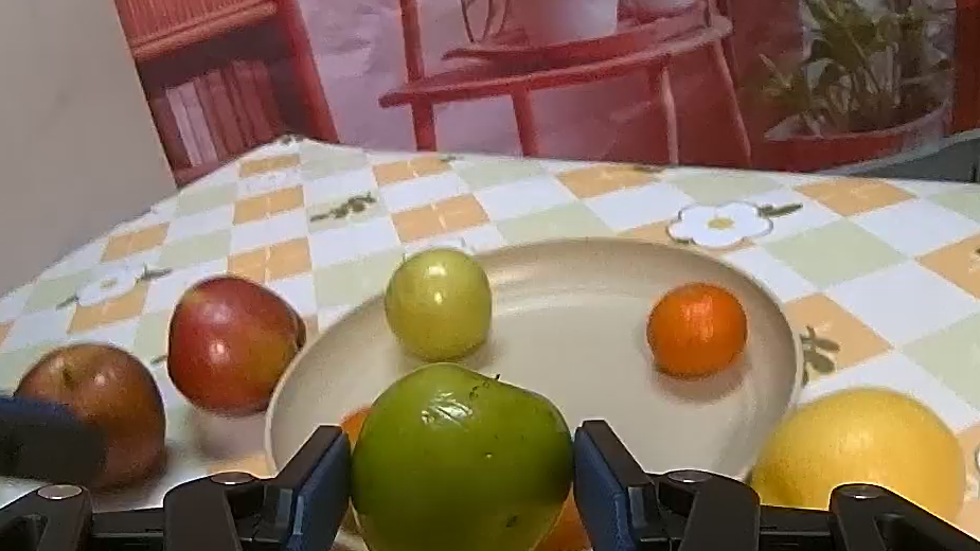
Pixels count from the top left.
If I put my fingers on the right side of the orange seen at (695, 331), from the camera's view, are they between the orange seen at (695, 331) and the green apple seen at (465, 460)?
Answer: no
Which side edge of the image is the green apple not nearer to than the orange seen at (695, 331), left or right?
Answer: right
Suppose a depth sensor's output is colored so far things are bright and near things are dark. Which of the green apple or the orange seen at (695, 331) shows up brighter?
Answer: the orange
